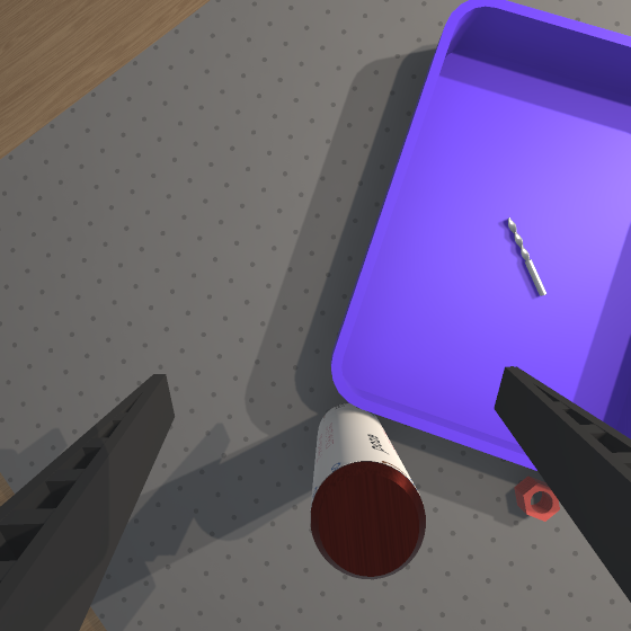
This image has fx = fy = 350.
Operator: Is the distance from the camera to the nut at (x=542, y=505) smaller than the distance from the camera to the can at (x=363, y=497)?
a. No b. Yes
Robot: a.
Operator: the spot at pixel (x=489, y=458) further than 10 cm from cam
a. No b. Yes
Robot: b.
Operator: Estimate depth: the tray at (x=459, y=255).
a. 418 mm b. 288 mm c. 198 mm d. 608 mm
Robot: b.
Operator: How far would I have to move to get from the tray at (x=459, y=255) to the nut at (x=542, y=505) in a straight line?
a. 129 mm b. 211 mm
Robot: b.
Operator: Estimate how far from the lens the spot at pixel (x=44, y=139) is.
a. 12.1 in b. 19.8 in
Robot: a.
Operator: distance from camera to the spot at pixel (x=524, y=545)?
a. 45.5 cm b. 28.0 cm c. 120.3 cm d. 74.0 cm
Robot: b.
